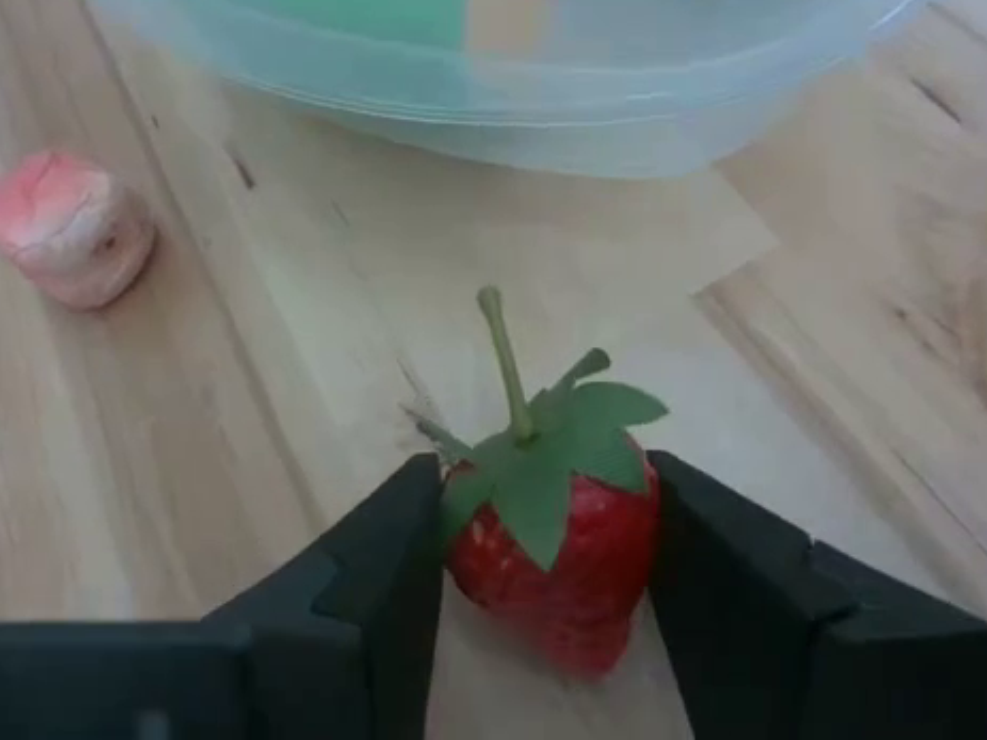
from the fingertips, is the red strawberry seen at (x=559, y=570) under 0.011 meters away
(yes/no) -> No.
